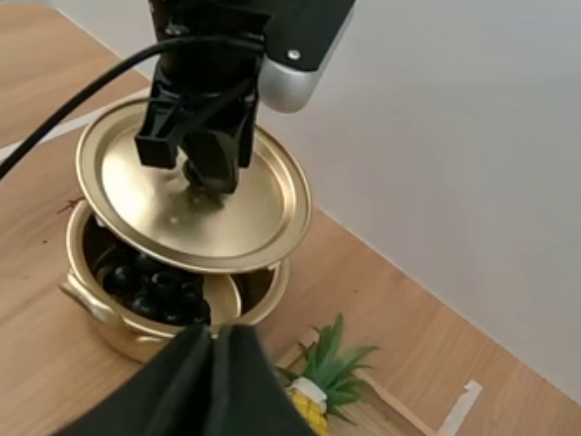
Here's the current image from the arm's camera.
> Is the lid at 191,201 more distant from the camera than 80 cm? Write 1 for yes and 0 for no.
0
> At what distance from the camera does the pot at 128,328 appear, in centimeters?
45.1
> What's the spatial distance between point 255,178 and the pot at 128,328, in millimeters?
145
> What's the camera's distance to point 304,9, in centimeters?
37.2
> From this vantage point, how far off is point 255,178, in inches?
20.3
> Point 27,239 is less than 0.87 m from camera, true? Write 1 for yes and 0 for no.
1
